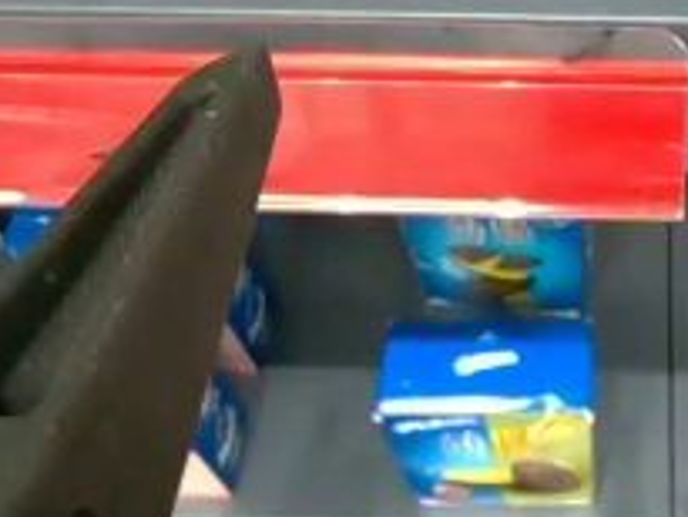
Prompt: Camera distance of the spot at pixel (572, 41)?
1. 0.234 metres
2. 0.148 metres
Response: 1

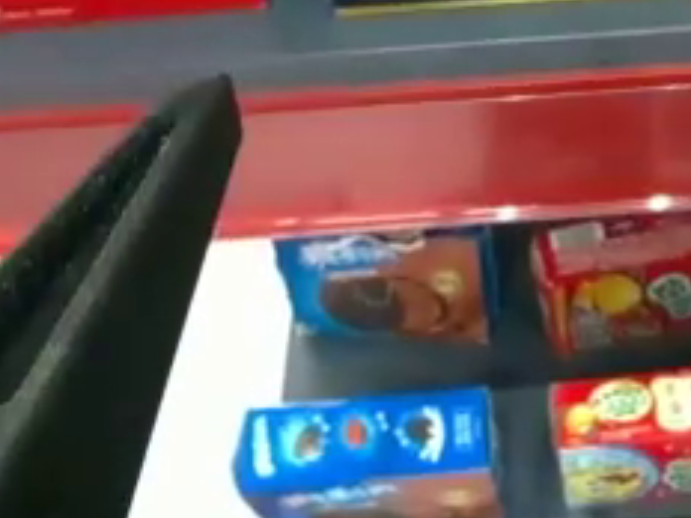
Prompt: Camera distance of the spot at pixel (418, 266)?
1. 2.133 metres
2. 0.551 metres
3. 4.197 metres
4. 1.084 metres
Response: 2

